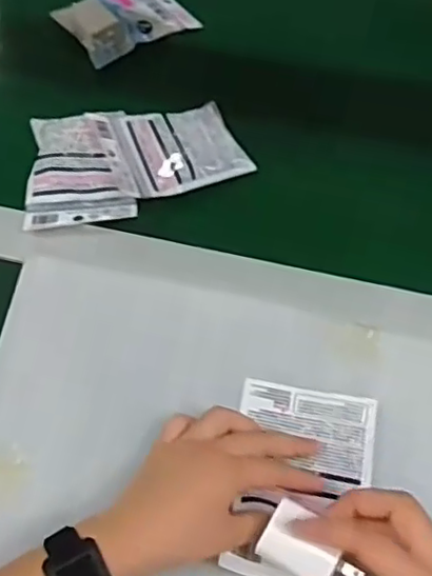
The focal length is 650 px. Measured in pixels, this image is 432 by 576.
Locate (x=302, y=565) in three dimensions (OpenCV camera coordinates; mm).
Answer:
(52, 170, 398)

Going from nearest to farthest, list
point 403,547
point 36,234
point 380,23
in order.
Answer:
point 403,547
point 36,234
point 380,23

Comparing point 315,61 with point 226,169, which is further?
point 315,61

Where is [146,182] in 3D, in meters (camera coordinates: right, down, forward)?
(-0.062, -0.092, 0.576)

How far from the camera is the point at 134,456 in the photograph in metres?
0.463

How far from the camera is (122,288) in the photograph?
0.510 metres

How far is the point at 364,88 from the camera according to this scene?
0.835 meters

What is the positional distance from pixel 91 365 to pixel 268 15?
0.557m

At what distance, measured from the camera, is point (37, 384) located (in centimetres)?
47.3

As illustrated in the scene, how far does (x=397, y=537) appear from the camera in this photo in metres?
0.392

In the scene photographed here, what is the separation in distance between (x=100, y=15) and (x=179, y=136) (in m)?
0.177

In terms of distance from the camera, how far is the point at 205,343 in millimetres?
504

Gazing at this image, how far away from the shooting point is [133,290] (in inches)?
20.05

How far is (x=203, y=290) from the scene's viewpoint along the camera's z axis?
1.724 feet

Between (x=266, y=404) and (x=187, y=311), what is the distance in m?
0.094

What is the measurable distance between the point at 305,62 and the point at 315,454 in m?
0.544

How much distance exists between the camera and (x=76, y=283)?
0.507 m

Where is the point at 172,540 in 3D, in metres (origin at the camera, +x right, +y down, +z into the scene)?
(-0.027, 0.154, 0.387)

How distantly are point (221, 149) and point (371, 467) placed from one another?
29.8 cm

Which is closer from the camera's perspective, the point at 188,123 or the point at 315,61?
the point at 188,123

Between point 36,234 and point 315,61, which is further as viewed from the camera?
point 315,61

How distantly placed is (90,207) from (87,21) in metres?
0.228

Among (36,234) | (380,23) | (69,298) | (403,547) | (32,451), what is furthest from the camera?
(380,23)
